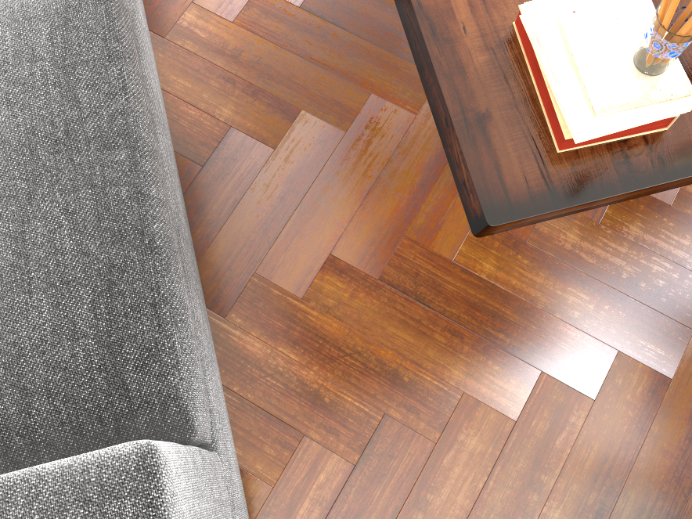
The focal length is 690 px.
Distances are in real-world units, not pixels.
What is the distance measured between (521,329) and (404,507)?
49 cm

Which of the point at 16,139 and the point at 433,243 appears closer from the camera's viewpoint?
the point at 16,139

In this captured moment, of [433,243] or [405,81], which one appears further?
[405,81]

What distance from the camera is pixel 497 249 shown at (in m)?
1.71

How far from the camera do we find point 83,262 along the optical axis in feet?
4.28

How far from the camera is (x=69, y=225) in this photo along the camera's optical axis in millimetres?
1326

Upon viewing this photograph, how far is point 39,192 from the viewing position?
1.34m

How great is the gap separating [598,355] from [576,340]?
0.06 meters

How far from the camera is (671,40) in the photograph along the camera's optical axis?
825mm

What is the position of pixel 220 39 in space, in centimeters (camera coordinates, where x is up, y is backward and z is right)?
(60, -191, -34)

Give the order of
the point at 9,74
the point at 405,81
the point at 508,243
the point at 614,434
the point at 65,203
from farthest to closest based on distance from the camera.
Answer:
the point at 405,81 > the point at 508,243 > the point at 614,434 > the point at 9,74 > the point at 65,203

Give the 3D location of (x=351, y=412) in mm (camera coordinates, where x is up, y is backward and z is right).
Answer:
(-352, -1585, 12)

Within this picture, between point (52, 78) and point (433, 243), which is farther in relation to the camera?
point (433, 243)

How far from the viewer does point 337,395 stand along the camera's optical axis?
1598 millimetres

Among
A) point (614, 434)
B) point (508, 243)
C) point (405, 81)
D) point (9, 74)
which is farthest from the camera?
point (405, 81)

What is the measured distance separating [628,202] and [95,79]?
1.28 meters

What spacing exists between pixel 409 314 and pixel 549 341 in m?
0.34

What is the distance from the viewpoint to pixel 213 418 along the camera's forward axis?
141 centimetres

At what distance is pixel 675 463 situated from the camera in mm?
1540

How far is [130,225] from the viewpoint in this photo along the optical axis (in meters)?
1.34

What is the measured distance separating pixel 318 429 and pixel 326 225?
499mm

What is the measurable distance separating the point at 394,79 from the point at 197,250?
2.27 feet

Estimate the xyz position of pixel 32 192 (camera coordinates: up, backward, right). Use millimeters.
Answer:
(128, -1344, -604)
